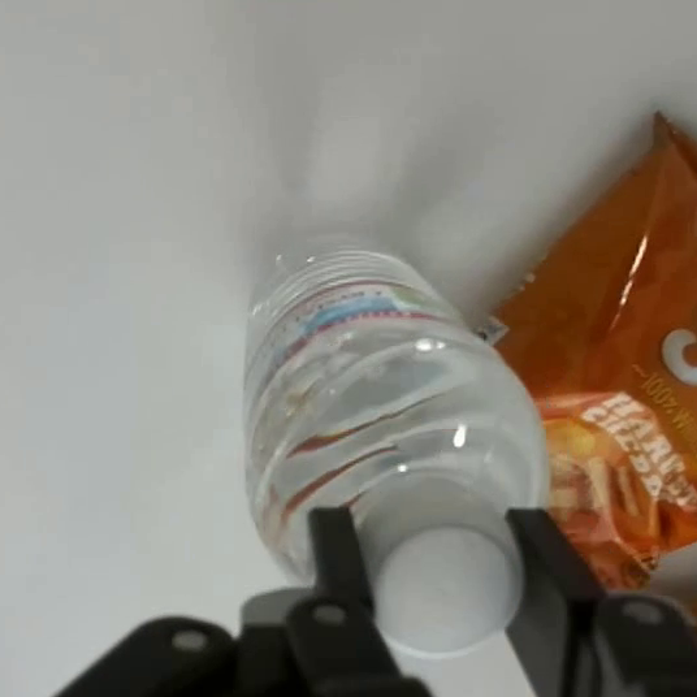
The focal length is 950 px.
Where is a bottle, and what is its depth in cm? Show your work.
Location: (379, 384)
Endpoints: (243, 450), (545, 450)
Apparent size = 545 - 243 = 302 px
True size: about 6.3 cm
Distance = focal length * true size / apparent size = 950 * 6.3 / 302 = 19.8 cm
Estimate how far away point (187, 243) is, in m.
0.336
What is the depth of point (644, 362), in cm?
30.7
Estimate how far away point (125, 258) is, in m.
0.338
